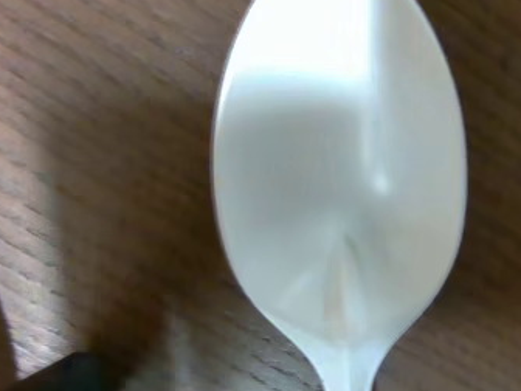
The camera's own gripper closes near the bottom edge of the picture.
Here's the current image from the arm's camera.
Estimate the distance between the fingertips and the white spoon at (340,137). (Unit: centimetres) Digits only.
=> 4.8
